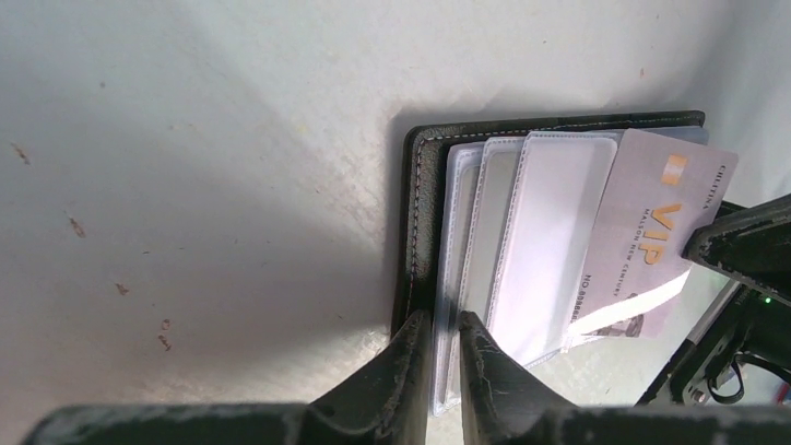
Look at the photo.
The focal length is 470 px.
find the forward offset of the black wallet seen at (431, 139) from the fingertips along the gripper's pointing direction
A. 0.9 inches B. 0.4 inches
A.
